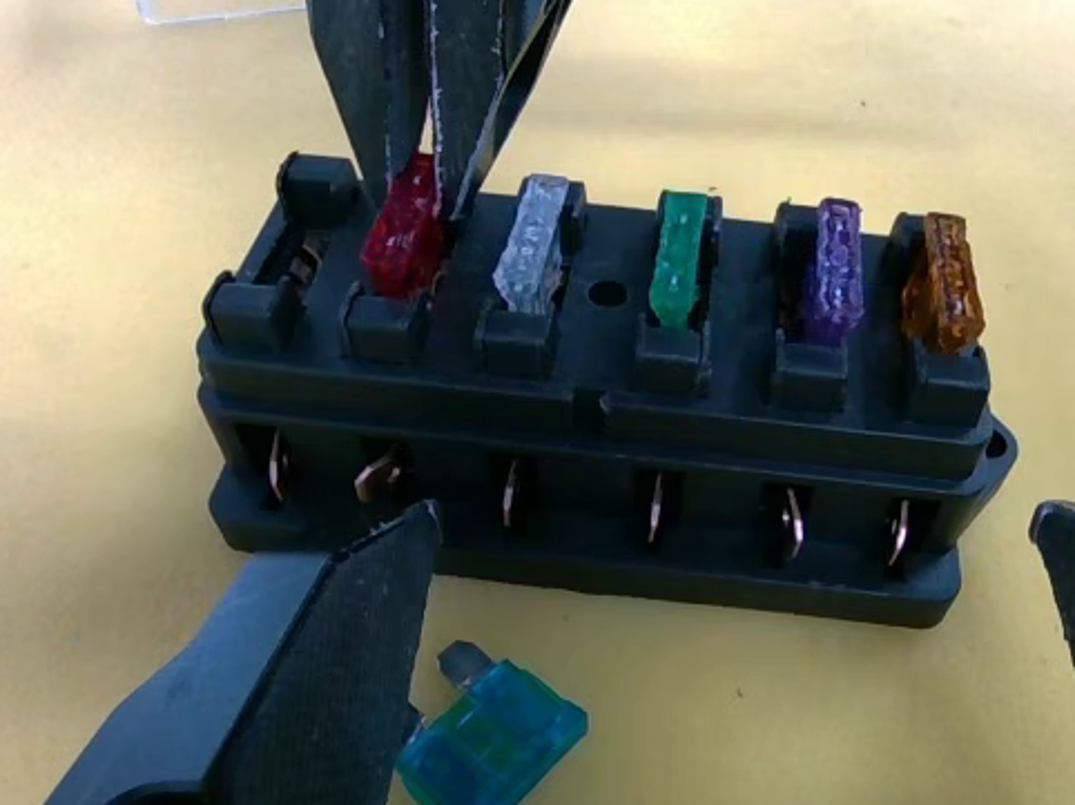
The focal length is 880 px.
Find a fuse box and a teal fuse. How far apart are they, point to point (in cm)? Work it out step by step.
Fuse box: at (609, 429), depth ≈ 10.4 cm
Teal fuse: at (491, 754), depth ≈ 9.9 cm
Gap in the image plane ≈ 3.9 cm
Depth gap = 10.4 − 9.9 = 0.5 cm
Straight-line distance = √(gap in the image plane² + depth gap²) = √(3.9² + 0.5²) = 3.9 cm
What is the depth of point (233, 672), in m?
0.062
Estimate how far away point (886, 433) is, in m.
0.101
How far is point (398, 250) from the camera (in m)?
0.102
